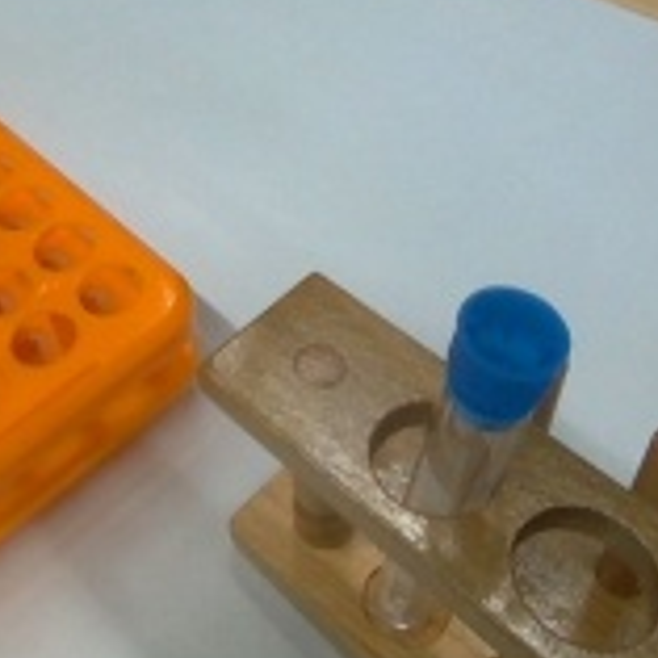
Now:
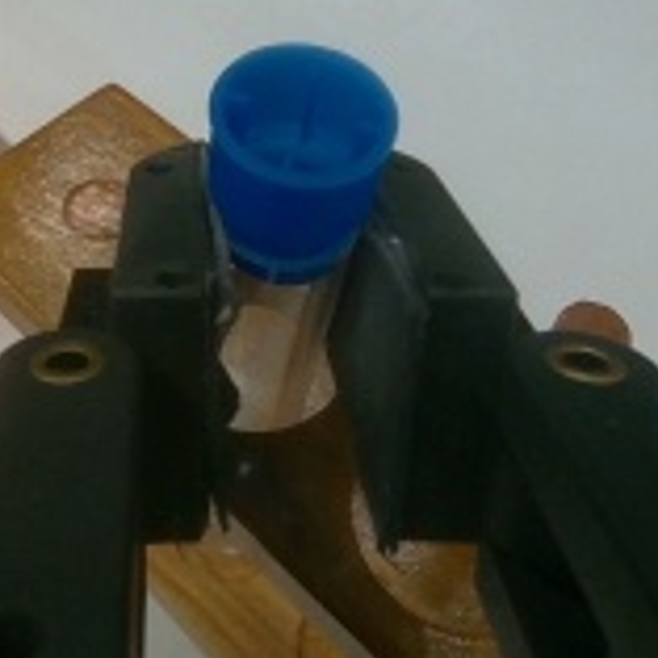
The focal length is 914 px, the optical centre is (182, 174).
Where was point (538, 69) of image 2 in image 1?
[636, 219]
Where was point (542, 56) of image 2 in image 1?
[639, 207]
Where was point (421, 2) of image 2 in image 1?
[530, 163]
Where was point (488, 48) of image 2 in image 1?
[591, 202]
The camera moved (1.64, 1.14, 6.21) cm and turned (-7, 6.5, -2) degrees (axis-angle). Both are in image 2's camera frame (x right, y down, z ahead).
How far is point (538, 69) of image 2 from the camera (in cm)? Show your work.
In image 1: (636, 219)
Lens distortion: small
Corrected for the turn = (636, 219) rotated by (7, -6.5, 2) degrees = (513, 121)
Disparity in y = 121 − 69 = 52 px
Pixels from centre = 121 − 174 = -53 px
Depth = (focal length × move down − pixels from centre × move ahead) / disparity = (914 × 1.14 − (-53) × 6.21) / 52 = (1041.96 − (-329.13)) / 52 = 1371.09 / 52 = 26.4 cm
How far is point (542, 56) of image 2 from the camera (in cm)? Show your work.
In image 1: (639, 207)
Lens distortion: small
Corrected for the turn = (639, 207) rotated by (7, -6.5, 2) degrees = (517, 110)
Disparity in y = 110 − 56 = 54 px
Pixels from centre = 110 − 174 = -64 px
Depth = (focal length × move down − pixels from centre × move ahead) / disparity = (914 × 1.14 − (-64) × 6.21) / 54 = (1041.96 − (-397.44)) / 54 = 1439.4 / 54 = 26.7 cm
